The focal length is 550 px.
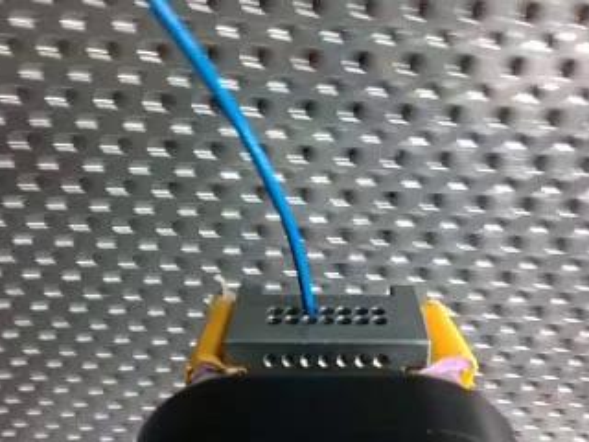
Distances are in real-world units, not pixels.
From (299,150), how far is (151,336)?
5.27 inches

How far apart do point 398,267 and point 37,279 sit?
180 mm

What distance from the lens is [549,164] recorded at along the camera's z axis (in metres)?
0.235

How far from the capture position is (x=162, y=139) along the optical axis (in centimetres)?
24.4

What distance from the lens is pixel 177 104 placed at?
0.234 metres

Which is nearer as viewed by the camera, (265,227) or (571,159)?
(571,159)

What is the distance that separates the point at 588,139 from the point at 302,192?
4.83 inches

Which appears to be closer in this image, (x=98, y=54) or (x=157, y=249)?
(x=98, y=54)

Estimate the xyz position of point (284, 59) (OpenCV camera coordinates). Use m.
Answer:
(-0.004, -0.064, 0.222)

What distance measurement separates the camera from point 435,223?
0.253 meters

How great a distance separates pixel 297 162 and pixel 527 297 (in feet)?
0.437

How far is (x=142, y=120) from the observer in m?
0.242

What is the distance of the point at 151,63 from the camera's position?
0.743ft

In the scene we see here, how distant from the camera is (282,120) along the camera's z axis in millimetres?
234

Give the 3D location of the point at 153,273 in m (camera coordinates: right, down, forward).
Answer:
(-0.070, 0.026, 0.279)

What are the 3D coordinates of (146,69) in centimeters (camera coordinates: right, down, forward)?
(-5.9, -6.1, 22.8)

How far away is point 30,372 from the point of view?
31.9 cm

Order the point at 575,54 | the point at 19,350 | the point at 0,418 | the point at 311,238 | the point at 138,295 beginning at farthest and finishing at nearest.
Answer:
the point at 0,418 > the point at 19,350 > the point at 138,295 > the point at 311,238 > the point at 575,54

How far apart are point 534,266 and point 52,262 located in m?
0.234

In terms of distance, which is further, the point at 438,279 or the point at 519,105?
the point at 438,279

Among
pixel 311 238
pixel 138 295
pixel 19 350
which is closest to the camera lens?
pixel 311 238

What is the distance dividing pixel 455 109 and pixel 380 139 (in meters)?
0.033

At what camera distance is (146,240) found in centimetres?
27.0
